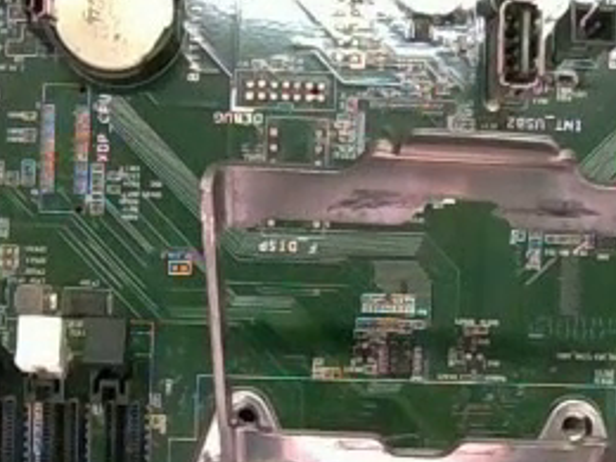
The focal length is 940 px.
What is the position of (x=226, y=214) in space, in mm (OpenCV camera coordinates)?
(-14, -3, 159)

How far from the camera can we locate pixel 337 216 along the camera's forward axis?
16.0 centimetres

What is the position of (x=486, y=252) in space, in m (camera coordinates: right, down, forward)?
(0.031, 0.004, 0.159)

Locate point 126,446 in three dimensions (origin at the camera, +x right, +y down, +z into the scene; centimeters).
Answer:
(-3.0, 3.6, 15.6)

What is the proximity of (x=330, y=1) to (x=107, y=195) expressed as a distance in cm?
5.0

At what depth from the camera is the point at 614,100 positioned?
6.32 inches

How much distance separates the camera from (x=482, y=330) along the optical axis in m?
0.158

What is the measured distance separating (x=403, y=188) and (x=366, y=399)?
0.036 meters

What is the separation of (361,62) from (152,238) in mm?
46

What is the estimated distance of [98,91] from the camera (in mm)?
163

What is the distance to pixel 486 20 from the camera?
0.532ft

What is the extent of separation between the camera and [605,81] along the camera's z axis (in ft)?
0.528

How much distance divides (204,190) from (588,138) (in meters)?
0.066

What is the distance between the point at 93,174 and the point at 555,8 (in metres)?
0.083

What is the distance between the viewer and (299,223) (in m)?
0.160

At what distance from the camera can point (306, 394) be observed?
0.158m

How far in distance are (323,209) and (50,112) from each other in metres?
0.049

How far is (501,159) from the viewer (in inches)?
6.29
